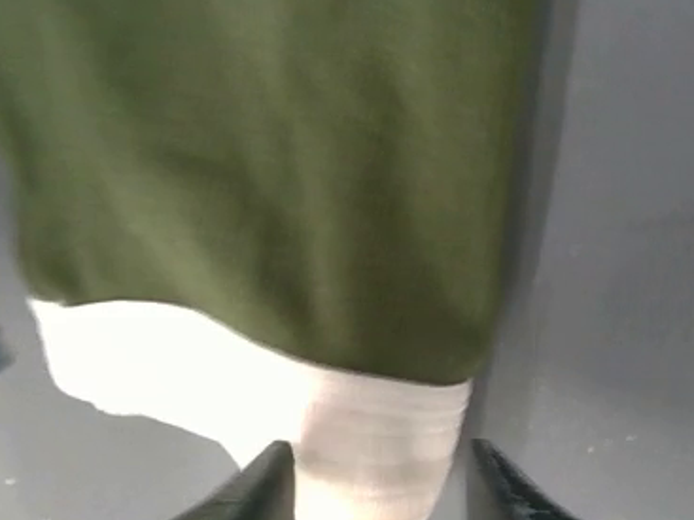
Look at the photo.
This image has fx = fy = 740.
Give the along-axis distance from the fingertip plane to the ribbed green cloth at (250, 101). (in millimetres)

57mm.

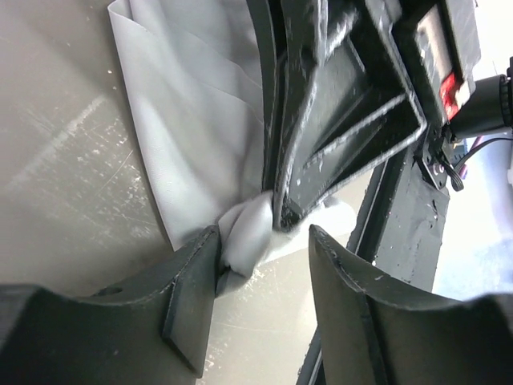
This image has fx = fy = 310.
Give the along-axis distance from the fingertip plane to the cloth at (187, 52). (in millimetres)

67mm.

